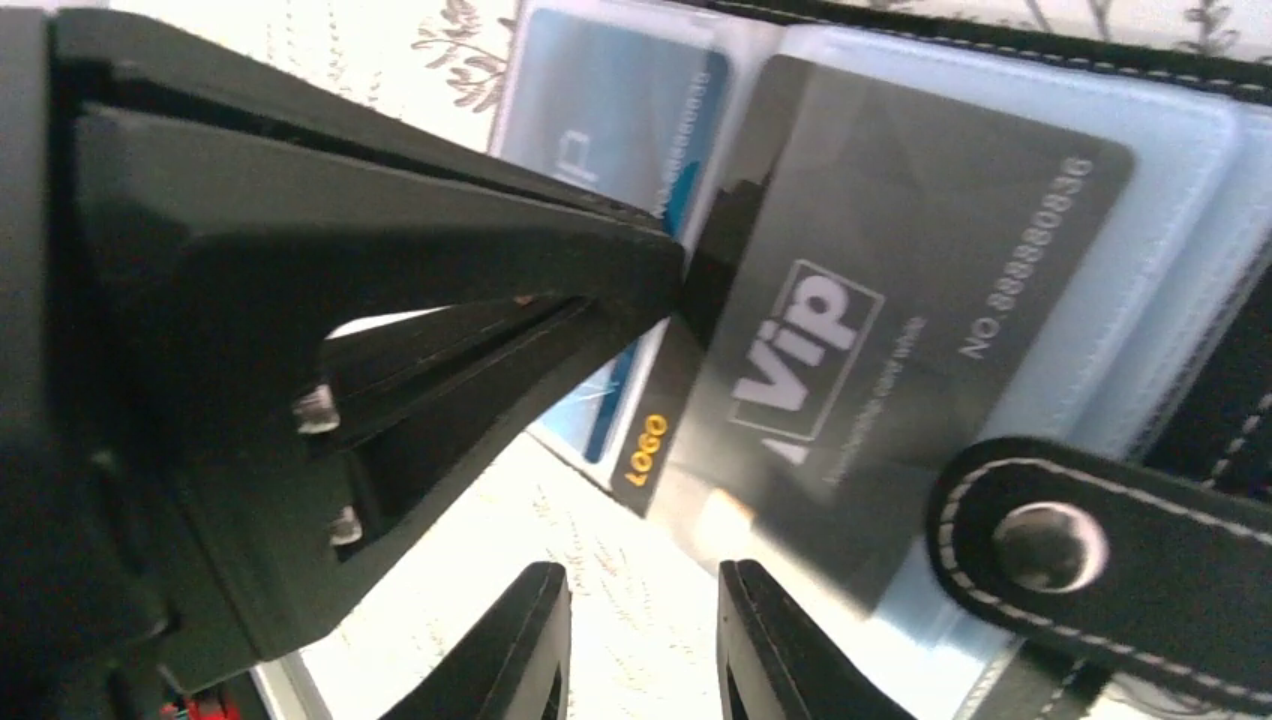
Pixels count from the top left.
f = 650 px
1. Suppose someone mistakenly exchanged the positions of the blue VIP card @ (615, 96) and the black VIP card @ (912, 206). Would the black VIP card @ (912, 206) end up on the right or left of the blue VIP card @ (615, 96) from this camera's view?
Left
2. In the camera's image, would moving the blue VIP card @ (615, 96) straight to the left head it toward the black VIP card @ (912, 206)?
No
